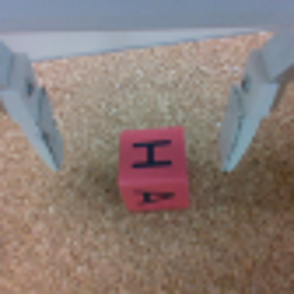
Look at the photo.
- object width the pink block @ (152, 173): 34 millimeters
